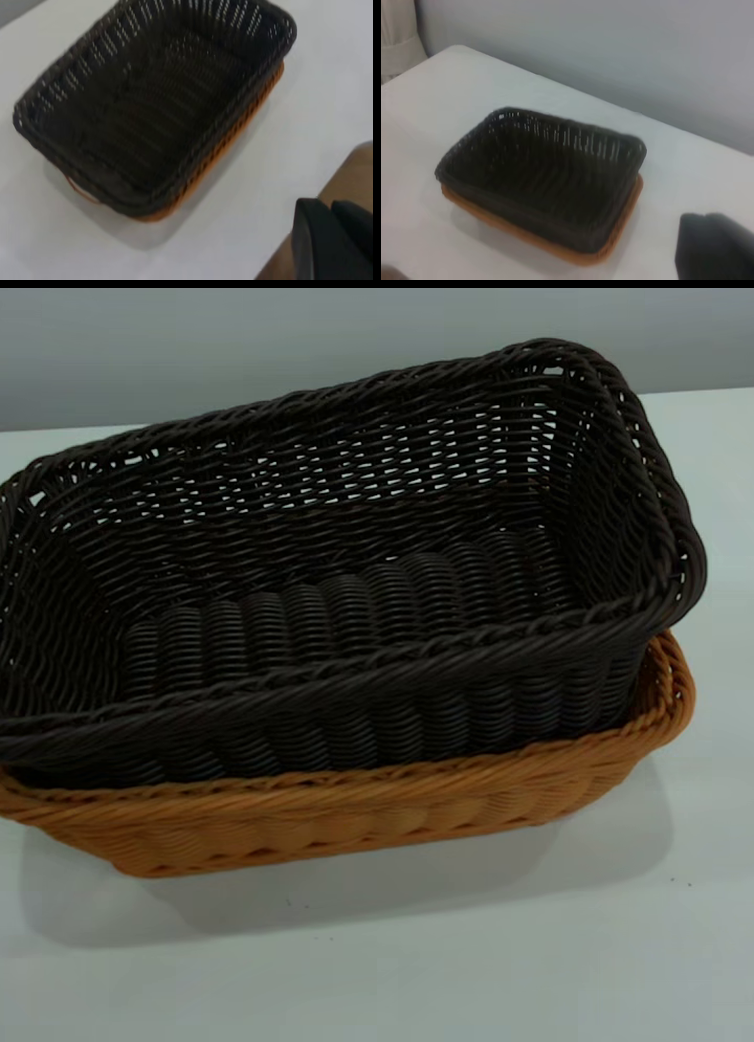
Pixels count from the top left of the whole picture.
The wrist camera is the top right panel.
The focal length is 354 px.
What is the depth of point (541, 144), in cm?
66.2
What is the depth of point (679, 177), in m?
0.679
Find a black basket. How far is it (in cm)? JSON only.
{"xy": [545, 169], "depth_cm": 68.2}
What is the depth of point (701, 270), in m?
0.097
